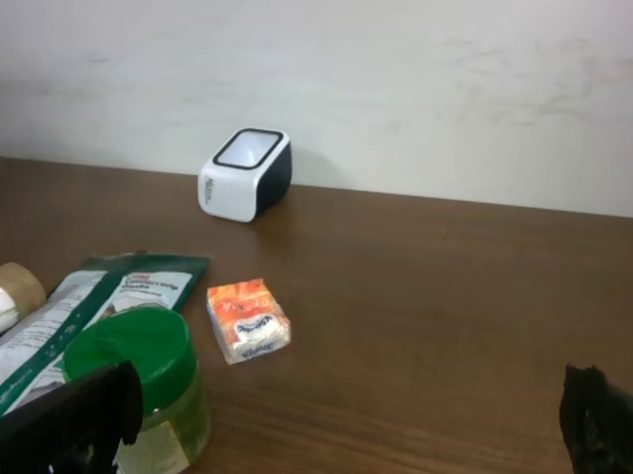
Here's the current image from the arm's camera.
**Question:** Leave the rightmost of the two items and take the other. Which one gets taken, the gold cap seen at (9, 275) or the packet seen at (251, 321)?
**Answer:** the gold cap

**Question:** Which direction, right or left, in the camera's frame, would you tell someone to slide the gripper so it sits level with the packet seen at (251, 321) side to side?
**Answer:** left

